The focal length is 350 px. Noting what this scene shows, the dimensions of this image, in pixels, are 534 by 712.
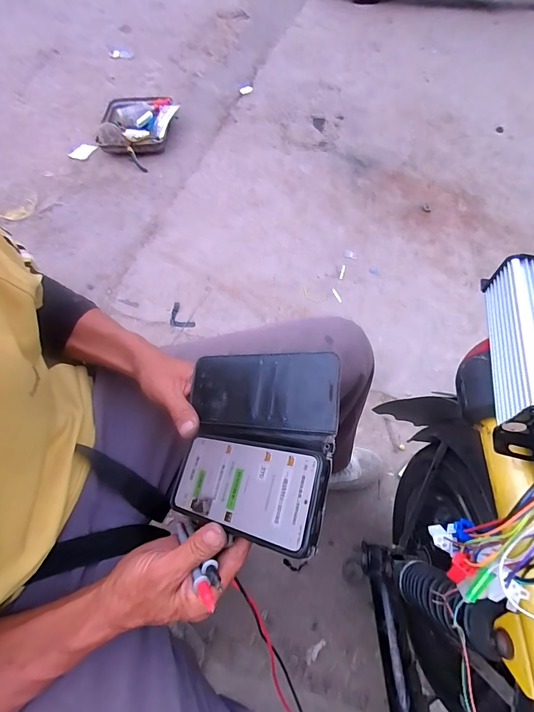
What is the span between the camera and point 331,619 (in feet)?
2.317

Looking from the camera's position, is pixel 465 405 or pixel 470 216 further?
pixel 470 216

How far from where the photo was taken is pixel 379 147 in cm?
142.6

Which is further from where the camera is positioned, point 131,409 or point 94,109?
point 94,109

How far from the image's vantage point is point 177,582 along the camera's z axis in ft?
0.973

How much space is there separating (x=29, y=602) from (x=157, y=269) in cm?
92.8

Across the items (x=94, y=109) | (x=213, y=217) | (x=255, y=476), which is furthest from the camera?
(x=94, y=109)

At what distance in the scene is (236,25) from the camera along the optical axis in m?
1.801

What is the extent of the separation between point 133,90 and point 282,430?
5.929 ft

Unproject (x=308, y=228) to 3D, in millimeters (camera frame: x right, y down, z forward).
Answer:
(146, -446, 1235)

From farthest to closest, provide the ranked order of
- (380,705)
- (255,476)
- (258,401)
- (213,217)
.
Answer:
(213,217), (380,705), (258,401), (255,476)

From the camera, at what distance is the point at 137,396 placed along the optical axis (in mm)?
479

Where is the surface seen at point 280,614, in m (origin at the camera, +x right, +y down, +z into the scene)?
(0.028, 0.518, 0.707)

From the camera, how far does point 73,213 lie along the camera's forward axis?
118.9 cm

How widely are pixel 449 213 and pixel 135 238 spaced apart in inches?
42.39

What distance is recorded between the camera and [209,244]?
3.806ft

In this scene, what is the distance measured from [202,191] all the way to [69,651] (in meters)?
1.286

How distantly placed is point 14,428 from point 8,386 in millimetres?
37

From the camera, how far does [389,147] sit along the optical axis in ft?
4.633

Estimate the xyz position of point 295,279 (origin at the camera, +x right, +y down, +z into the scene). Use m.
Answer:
(0.091, -0.243, 1.116)

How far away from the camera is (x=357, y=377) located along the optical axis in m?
0.440

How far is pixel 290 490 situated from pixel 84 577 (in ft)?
0.863

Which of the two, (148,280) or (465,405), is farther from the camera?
(148,280)
